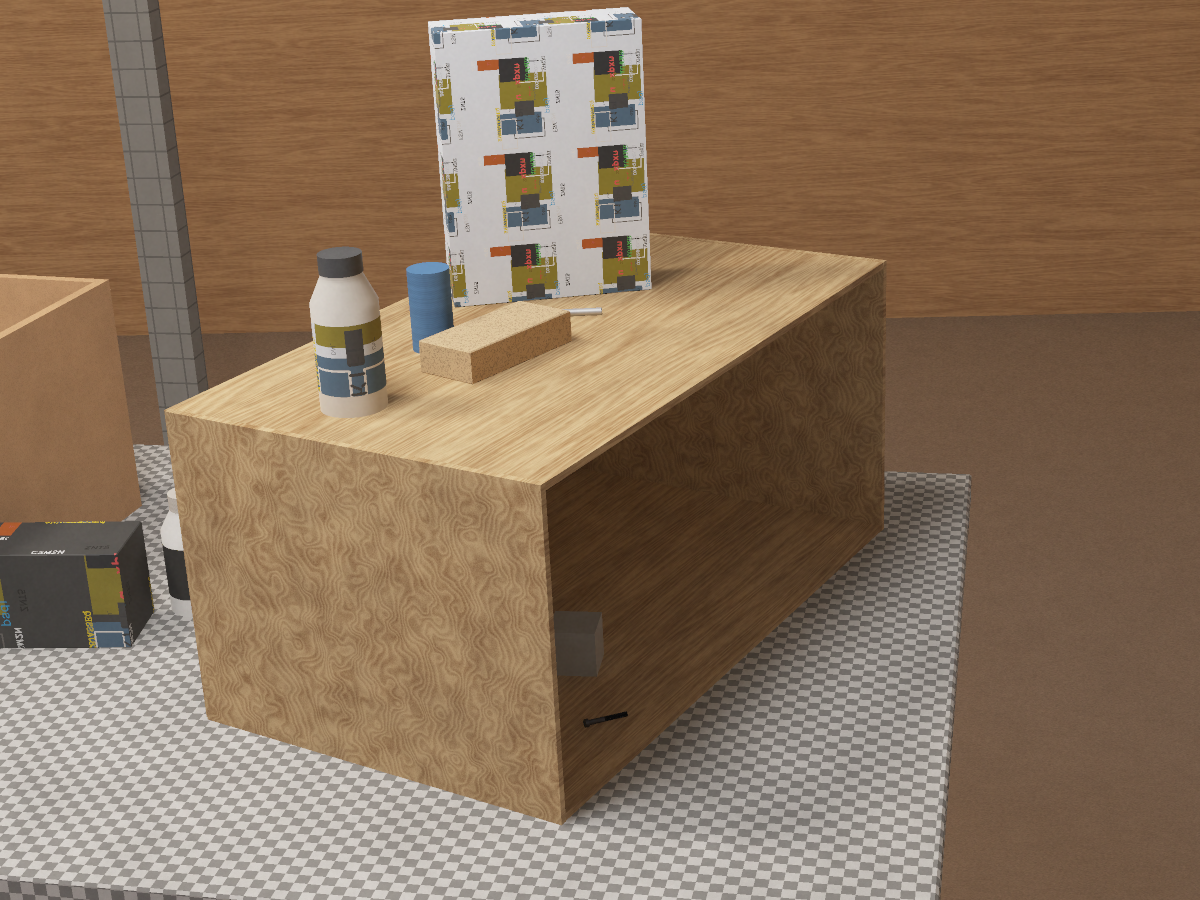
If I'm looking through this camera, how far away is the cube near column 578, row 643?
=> Around 1.43 metres
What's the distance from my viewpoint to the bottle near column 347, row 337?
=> Around 1.28 metres
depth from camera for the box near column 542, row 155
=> Around 1.49 metres
